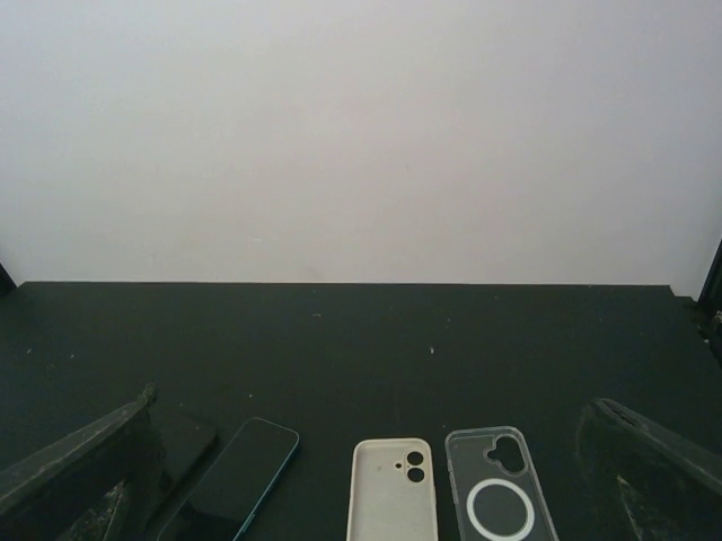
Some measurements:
Along where the gripper points, the separation between its tips and the phone case @ (x=392, y=507) is 18.8 cm.
Along where the gripper points, the separation between its tips and the bare black slab phone is 19.6 cm.
Pointing the fingers straight at the bare black slab phone calls for a shift of 13.4 cm to the left and 30.4 cm down.
Centering the tool tip on the phone case @ (x=392, y=507) calls for a sideways translation of 2.5 cm to the right.
To bring the jaws onto the phone case @ (x=392, y=507) vertically in the wrist view, the gripper should travel 28.8 cm down.
